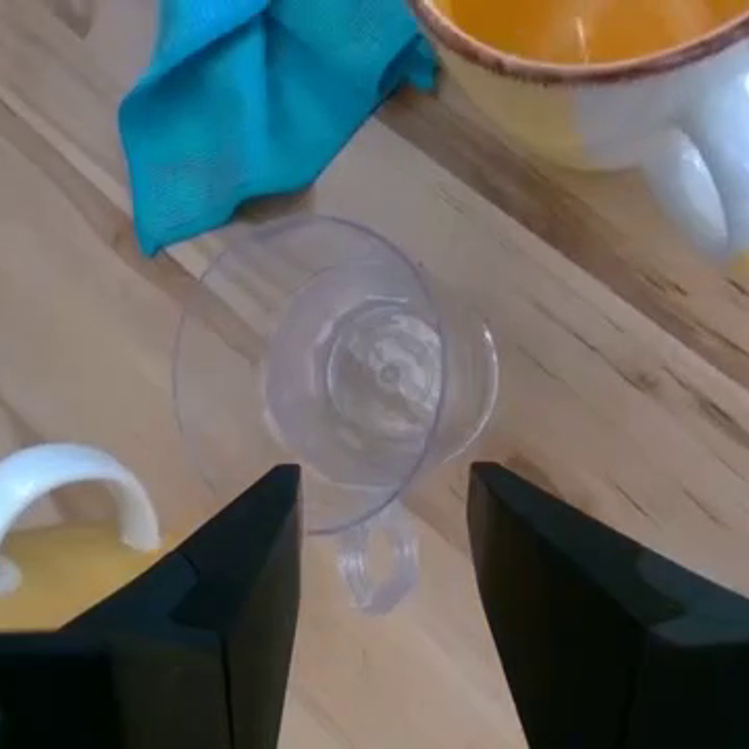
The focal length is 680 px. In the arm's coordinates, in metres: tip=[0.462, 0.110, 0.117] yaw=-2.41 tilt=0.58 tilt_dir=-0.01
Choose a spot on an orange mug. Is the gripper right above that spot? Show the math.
Orange mug: pixel (629, 75)
Where the gripper would land: (525, 438)
Gap right in the picture ≈ 0.035 m
Gap up in the picture ≈ 0.068 m
Picture right, in the arm's axes = (cos(yaw), sin(yaw)) = (cos(-2.41), sin(-2.41)) = (-0.744, -0.668)
Picture up, in the arm's axes = (-sin(yaw), cos(yaw)) = (0.668, -0.744)
Move = gap right · picture right + gap up · picture up = 0.035 · (-0.744, -0.668) + 0.068 · (0.668, -0.744) = (0.019, -0.074) m
New position = tip + move = (0.462, 0.110) + (0.019, -0.074) = (0.481, 0.036) m
Length of the move = √(0.019² + (-0.074)²) = 0.076 m
Lined up (within 0.02 m)? 0.076 ≥ 0.02, so no
